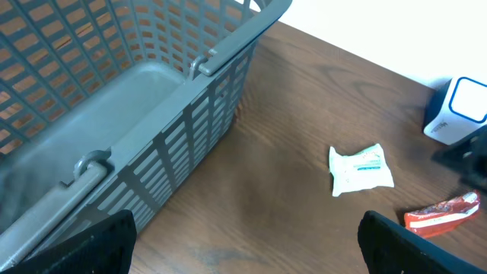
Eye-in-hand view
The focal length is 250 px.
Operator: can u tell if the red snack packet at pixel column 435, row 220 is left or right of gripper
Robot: Right
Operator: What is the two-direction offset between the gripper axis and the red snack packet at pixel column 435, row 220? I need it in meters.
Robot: Right by 0.311 m, down by 0.226 m
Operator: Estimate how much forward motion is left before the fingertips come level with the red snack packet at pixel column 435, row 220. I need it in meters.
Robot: 0.230 m
